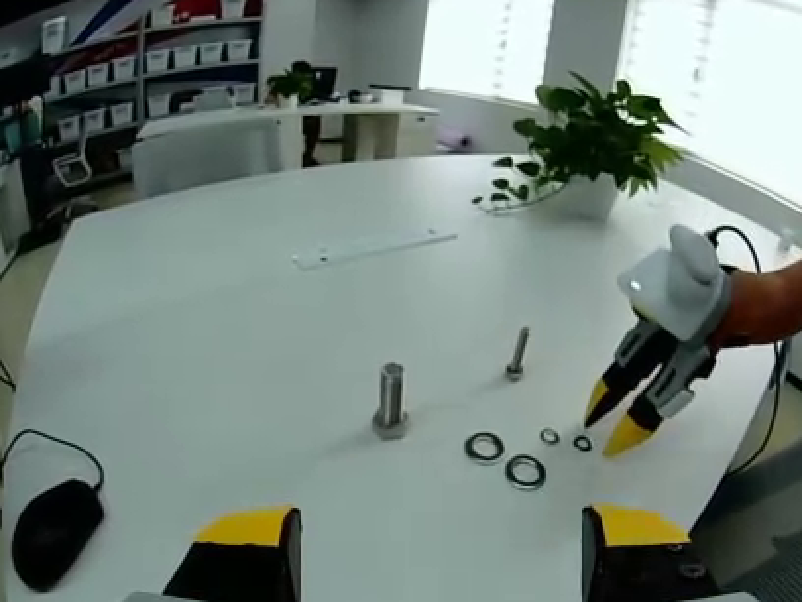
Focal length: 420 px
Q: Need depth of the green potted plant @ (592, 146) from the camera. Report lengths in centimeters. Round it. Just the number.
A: 86
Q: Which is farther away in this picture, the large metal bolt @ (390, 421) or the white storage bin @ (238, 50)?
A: white storage bin
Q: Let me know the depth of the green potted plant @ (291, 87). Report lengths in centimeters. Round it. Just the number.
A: 264
